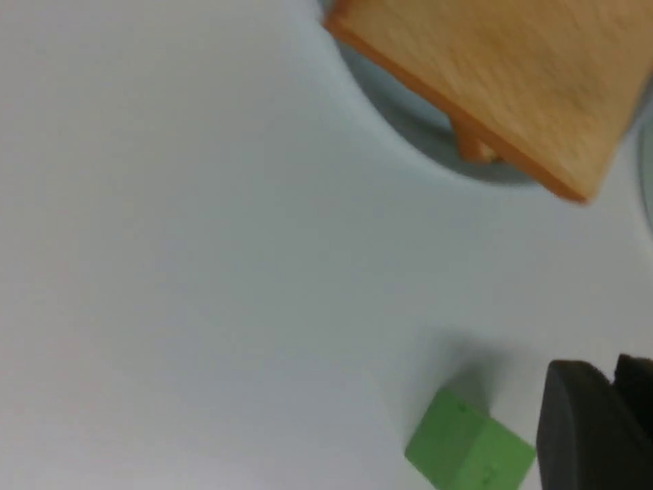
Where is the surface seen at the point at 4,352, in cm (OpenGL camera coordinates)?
(-10.1, -3.4, -20.1)

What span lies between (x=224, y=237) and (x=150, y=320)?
0.125 ft

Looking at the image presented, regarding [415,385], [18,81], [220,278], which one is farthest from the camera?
[415,385]

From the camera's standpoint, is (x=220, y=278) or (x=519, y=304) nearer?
(x=220, y=278)

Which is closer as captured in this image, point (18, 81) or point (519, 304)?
point (18, 81)

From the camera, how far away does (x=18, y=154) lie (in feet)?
0.635

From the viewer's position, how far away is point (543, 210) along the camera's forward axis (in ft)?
0.908

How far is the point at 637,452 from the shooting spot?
0.283 feet

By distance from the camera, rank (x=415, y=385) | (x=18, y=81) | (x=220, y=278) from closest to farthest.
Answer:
(x=18, y=81)
(x=220, y=278)
(x=415, y=385)

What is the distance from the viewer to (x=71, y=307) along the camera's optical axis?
206mm

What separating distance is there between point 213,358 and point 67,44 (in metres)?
0.114

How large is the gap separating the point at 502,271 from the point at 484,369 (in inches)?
1.82

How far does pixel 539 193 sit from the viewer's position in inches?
10.79

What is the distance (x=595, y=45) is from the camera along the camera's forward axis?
227mm

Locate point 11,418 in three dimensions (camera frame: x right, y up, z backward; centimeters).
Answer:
(-10.1, -5.6, -20.5)

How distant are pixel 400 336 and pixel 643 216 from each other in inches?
5.70

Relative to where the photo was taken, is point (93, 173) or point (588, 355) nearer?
point (93, 173)

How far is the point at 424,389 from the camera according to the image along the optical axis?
26.8 centimetres

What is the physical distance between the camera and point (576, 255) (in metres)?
0.290

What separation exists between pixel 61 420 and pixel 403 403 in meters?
0.133

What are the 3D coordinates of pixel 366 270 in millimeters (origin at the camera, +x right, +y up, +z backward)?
(16, -10, -246)

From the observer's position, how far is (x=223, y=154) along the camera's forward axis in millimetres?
217

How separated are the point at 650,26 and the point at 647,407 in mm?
192
